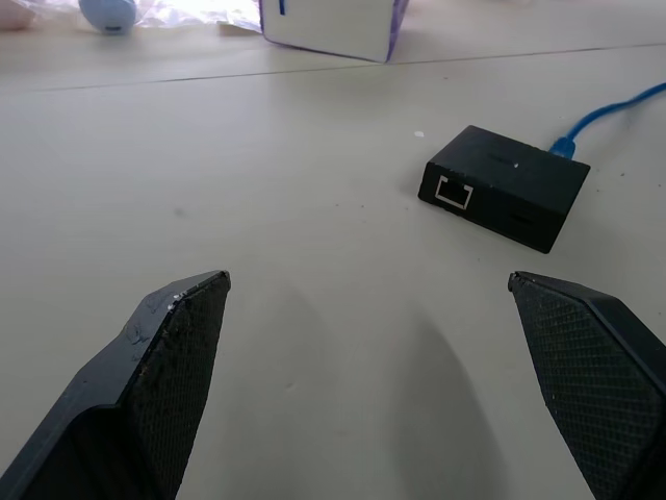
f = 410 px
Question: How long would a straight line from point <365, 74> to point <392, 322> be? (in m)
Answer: About 0.192 meters

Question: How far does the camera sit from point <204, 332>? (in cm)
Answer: About 8.3 centimeters

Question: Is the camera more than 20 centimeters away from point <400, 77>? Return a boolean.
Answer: True

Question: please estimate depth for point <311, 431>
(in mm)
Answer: About 99 millimeters

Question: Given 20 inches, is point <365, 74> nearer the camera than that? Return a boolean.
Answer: True

